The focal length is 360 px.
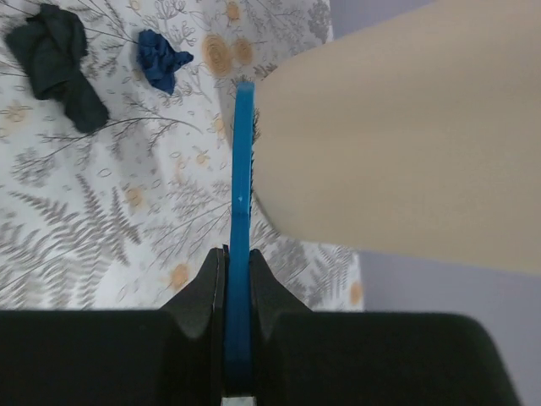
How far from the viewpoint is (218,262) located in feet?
0.399

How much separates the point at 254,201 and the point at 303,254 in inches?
4.54

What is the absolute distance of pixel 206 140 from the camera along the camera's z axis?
0.338 meters

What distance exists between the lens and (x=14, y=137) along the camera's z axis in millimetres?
212

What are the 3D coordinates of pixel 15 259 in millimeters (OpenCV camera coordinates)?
(-157, 35, 212)

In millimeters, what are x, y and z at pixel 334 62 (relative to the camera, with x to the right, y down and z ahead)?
(54, -120, 314)

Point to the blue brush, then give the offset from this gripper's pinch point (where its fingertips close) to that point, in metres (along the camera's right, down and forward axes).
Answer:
(243, 161), offset (0.002, -0.038, 0.002)

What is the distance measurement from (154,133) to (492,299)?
0.546 metres

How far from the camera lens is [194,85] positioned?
1.068 feet

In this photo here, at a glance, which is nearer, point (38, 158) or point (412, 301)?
point (38, 158)

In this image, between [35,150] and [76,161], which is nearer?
[35,150]

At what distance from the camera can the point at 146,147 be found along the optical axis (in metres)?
0.286

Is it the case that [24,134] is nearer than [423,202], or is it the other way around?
[24,134]

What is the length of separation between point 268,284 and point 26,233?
0.630 ft

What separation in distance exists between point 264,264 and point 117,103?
0.208 metres

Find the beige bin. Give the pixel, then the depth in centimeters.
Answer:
(433, 127), 24.0 centimeters

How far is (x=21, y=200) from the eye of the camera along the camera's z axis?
0.215 meters

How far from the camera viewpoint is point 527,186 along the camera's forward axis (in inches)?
8.92

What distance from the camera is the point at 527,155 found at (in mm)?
217
